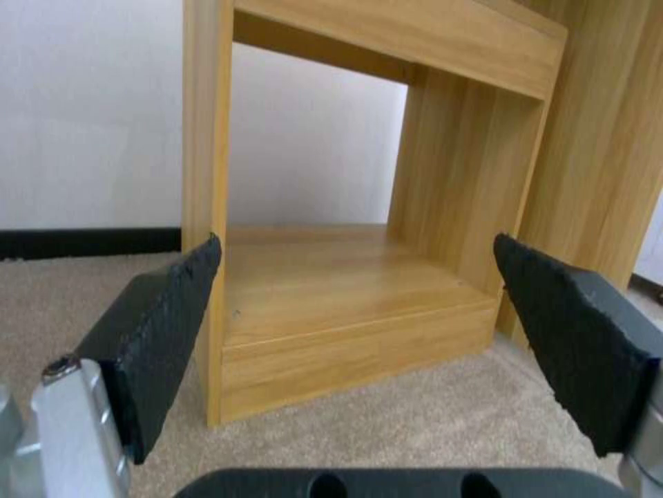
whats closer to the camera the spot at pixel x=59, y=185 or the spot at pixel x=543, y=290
The spot at pixel x=543, y=290.
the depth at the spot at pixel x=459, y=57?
47 centimeters.
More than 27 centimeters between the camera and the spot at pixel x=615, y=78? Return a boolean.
True
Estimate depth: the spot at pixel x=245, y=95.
81 centimeters.
